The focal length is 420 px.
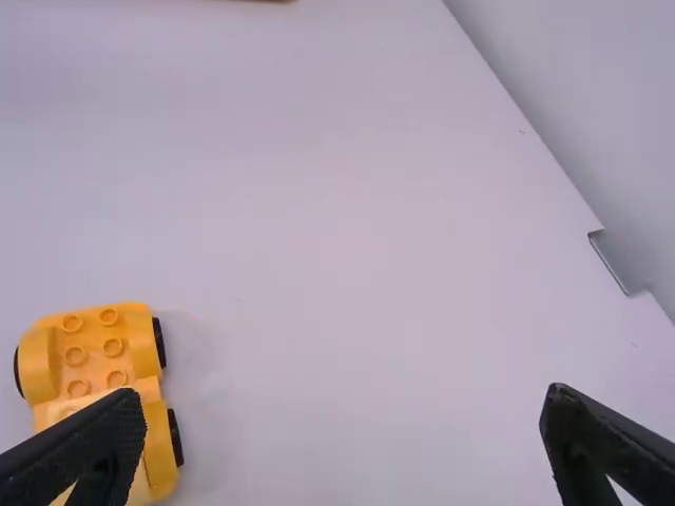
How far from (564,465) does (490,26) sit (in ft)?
1.724

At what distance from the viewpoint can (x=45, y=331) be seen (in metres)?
0.190

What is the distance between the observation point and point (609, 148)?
39.1cm

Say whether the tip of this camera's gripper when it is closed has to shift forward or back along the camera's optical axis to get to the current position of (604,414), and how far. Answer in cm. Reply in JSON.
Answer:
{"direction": "back", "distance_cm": 2.0}

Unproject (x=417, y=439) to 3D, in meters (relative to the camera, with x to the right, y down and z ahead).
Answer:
(0.045, 0.105, 0.239)

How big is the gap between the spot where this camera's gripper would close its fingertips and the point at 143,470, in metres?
0.122

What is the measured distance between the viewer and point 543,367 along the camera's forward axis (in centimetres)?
28.9

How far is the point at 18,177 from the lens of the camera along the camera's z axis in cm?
24.9

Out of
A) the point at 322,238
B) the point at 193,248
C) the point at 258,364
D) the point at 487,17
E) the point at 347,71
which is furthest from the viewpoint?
the point at 487,17

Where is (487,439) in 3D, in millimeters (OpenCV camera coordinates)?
(91, 111, 251)

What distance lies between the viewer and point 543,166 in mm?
405

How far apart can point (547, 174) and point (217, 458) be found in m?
0.375

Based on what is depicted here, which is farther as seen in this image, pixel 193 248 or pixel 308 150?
pixel 308 150

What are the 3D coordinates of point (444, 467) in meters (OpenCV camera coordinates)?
(0.061, 0.121, 0.236)

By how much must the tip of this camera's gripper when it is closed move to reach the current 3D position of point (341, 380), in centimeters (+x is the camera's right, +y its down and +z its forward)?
(0.1, 3.7, 14.9)

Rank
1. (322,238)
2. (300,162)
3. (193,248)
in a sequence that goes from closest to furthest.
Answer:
(193,248), (322,238), (300,162)

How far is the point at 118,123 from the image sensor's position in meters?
0.288

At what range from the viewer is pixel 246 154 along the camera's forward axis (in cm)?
30.7

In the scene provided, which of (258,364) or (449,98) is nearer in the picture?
(258,364)

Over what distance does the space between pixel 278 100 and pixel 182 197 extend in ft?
0.416

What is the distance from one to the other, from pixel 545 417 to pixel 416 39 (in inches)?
17.88

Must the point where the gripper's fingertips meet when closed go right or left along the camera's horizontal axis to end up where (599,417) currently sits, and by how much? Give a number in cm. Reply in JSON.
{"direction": "right", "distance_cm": 4.7}

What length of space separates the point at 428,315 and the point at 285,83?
0.756ft

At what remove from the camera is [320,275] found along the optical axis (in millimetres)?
274

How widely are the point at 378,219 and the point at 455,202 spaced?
77 millimetres

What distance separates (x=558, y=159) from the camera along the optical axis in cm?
43.9

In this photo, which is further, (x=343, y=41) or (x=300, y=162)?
(x=343, y=41)
